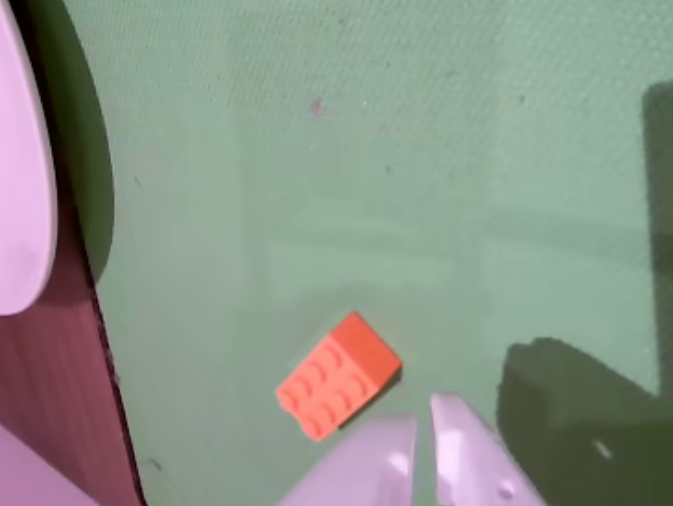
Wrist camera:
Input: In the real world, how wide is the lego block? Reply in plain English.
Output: Close to 1.8 centimeters.
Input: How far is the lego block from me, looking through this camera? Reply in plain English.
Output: Looks like 15.2 centimeters.
